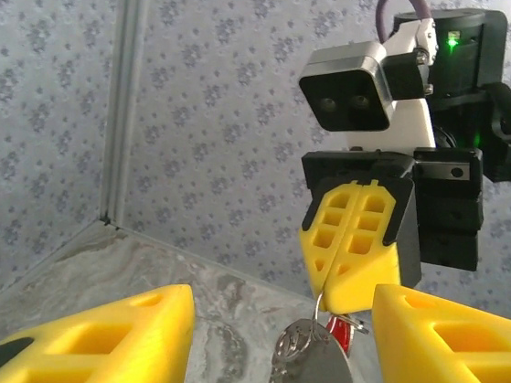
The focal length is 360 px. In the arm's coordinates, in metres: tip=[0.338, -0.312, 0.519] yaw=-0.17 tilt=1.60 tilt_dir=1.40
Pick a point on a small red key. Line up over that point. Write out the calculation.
Small red key: at (345, 331)
Where the gripper would land: below the image
Gap right in the image ≈ 0.046 m
Gap up in the image ≈ 0.053 m
Image right, in the arm's axes = (cos(yaw), sin(yaw)) = (cos(-0.17), sin(-0.17)) = (0.986, -0.169)
Image up, in the arm's axes = (-sin(yaw), cos(yaw)) = (0.169, 0.986)
Move = gap right * image right + gap up * image up = 0.046 * (0.986, -0.169) + 0.053 * (0.169, 0.986) = (0.054, 0.044) m
Target = tip + move = (0.338, -0.312) + (0.054, 0.044) = (0.392, -0.268) m
Distance to move = sqrt(0.054^2 + 0.044^2) = 0.070 m
Lined up already (within 0.02 m)? 0.070 >= 0.02, so no
